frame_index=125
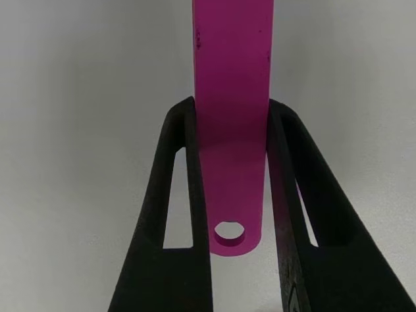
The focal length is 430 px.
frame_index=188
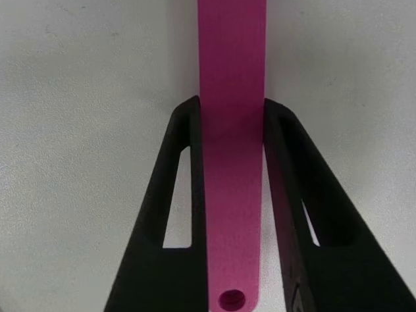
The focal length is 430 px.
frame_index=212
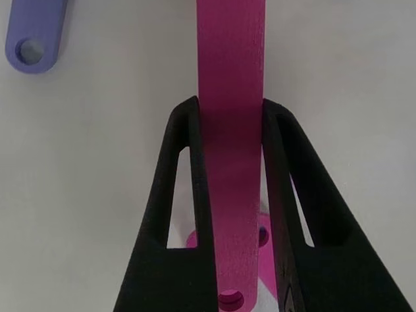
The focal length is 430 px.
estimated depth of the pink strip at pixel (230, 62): 11.4 centimeters
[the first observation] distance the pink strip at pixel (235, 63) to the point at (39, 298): 12.6 centimeters
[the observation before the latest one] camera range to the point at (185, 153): 13.0 centimeters
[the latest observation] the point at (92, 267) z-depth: 18.0 centimeters
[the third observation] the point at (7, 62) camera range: 16.0 centimeters
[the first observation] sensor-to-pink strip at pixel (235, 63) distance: 10.6 centimeters
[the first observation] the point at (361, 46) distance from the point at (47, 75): 11.2 centimeters
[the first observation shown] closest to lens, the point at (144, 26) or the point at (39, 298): the point at (144, 26)
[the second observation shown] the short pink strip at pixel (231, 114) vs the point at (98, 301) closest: the short pink strip at pixel (231, 114)
